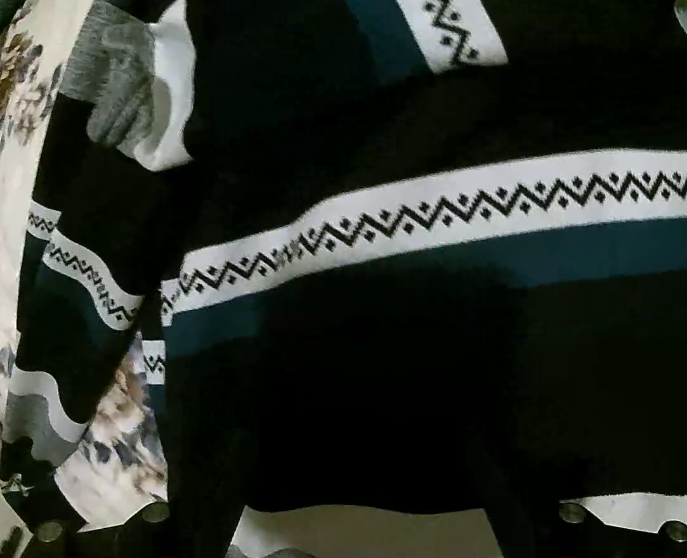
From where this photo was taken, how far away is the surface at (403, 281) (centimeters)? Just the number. 9
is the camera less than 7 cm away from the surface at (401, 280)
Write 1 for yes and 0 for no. 0
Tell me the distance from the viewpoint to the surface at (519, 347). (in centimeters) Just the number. 8
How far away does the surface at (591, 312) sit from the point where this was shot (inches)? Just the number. 3
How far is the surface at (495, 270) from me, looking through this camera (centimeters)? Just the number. 8
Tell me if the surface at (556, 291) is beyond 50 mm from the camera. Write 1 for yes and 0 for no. 1
